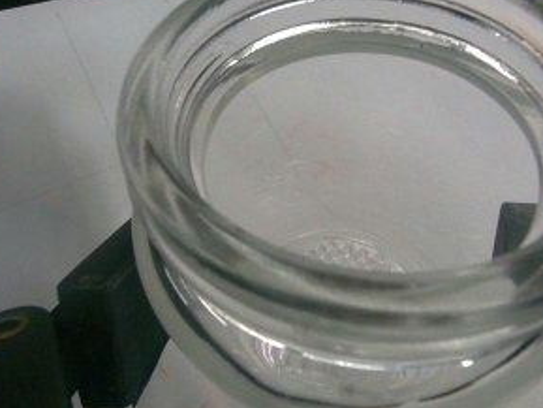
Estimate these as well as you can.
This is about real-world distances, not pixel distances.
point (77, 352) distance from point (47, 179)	21.8 cm
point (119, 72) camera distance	32.5 cm
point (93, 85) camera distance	31.6 cm
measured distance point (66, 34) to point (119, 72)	7.9 cm
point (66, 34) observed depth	36.1 cm
